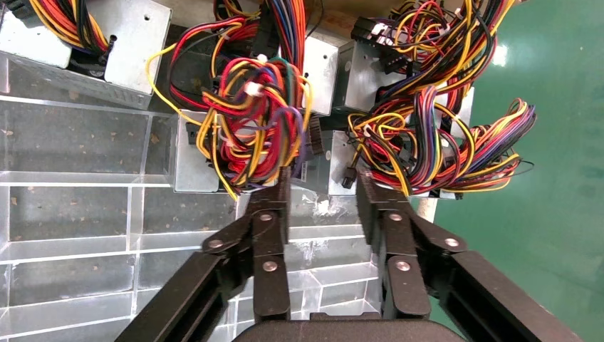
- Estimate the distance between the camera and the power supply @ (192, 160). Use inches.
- 11.2 inches
